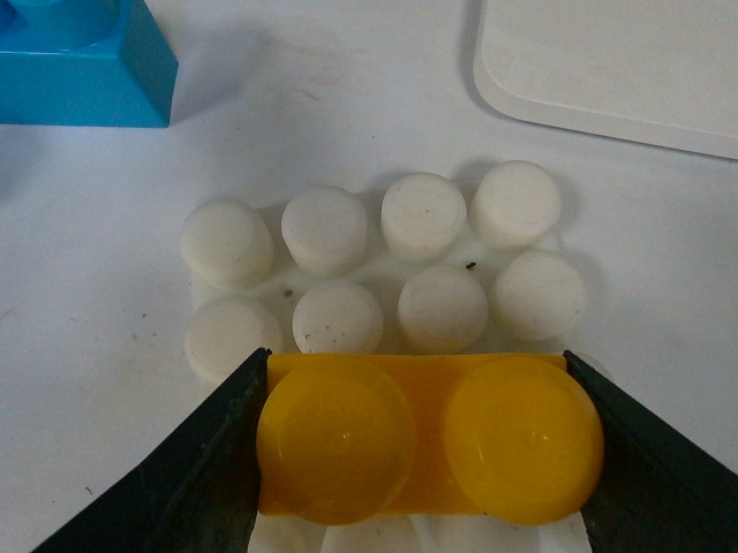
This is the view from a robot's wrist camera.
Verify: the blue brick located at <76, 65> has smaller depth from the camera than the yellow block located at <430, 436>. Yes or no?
No
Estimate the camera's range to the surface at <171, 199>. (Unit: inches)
Roughly 6.7 in.
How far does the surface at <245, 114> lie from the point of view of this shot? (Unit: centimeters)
Maybe 18.1 cm.
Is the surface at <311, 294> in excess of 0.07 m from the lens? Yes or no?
Yes
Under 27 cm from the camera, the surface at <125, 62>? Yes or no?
Yes
